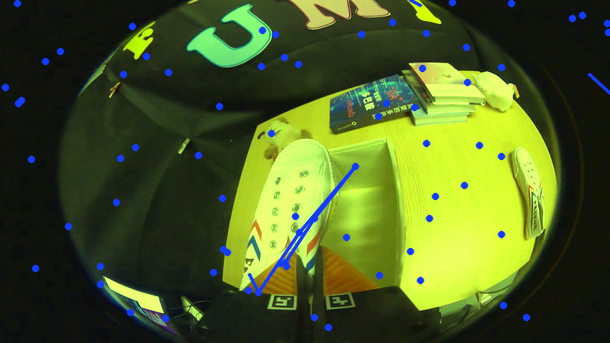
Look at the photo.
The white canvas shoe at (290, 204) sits 151mm from the camera.
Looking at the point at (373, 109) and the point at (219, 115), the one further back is the point at (219, 115).
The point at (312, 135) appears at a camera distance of 574mm.
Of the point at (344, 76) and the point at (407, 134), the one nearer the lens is the point at (407, 134).
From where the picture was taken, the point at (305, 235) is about 127mm away.
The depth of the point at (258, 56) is 528mm.
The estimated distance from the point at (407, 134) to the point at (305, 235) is 405mm.
